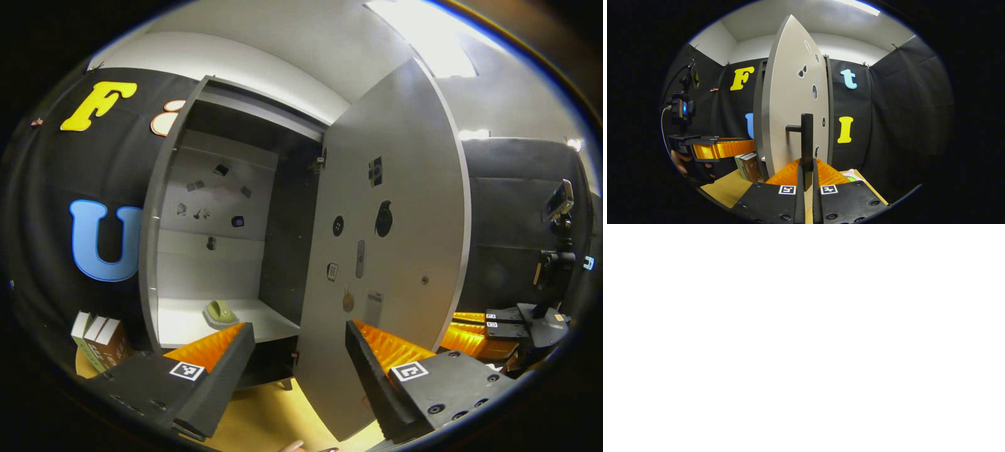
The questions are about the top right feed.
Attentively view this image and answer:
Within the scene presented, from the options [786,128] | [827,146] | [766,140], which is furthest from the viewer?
[827,146]

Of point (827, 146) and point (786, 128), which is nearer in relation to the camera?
point (786, 128)

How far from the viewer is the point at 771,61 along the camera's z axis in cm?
11.9

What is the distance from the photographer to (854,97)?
92.1 cm

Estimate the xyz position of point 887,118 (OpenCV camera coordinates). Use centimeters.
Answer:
(75.6, 4.2, 70.6)

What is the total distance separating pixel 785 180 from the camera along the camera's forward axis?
0.259 ft

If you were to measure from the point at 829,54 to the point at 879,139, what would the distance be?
1.264 m

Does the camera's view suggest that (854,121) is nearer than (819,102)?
No

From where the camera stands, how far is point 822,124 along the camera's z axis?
331mm

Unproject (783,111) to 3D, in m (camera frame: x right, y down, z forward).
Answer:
(-0.033, -0.005, 0.140)

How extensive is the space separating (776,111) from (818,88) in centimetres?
22.2

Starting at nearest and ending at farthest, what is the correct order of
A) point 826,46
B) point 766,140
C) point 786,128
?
point 766,140 < point 786,128 < point 826,46

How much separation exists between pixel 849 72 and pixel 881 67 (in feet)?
1.324

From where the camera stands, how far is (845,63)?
96.8cm

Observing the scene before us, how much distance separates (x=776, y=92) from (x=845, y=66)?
113.7cm

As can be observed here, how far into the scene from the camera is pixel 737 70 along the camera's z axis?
86.4 centimetres

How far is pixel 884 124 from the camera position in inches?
29.46

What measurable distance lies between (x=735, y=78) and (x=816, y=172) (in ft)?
4.063

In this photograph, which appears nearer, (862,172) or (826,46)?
(862,172)

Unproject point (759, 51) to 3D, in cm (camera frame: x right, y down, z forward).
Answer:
(-66.1, -99.4, 99.6)

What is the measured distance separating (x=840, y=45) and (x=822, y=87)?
4.480ft

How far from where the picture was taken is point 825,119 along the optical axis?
379 millimetres

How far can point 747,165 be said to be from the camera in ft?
1.626
